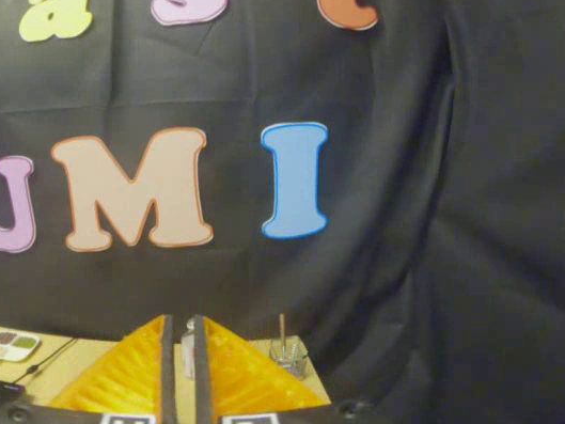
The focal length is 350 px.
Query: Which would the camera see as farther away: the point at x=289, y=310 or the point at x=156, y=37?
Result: the point at x=289, y=310
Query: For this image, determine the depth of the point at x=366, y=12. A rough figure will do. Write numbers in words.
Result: eighty centimetres
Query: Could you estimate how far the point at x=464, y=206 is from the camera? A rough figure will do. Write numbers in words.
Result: eighty-six centimetres
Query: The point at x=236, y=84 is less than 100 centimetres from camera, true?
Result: yep
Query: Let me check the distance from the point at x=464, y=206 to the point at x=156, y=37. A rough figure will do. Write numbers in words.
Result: ninety-five centimetres
